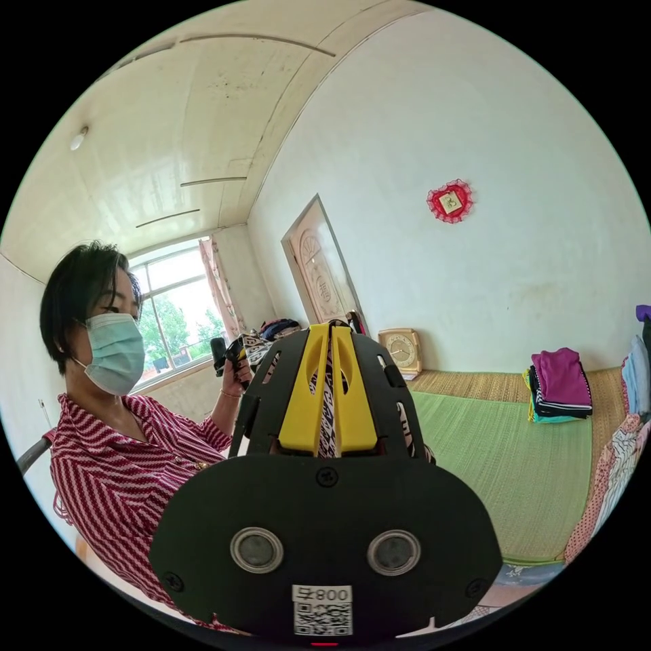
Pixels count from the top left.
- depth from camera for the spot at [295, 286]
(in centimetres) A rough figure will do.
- 276 centimetres
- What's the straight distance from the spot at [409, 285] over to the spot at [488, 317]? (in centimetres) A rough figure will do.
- 62 centimetres
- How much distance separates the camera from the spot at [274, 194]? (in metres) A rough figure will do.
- 2.30 metres
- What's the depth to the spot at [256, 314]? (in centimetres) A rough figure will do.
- 343 centimetres
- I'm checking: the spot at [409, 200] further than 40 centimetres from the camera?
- Yes
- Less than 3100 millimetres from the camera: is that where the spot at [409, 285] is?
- Yes
